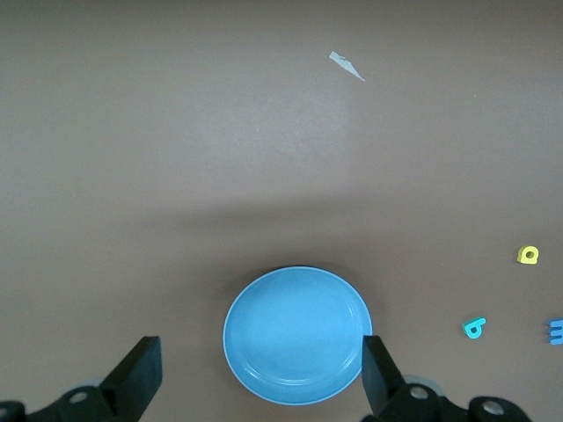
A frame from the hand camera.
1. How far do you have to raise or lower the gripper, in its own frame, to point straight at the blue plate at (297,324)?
down by 114 millimeters
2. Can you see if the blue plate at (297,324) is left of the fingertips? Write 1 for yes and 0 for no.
0
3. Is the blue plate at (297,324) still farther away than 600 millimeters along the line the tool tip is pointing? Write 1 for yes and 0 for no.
0
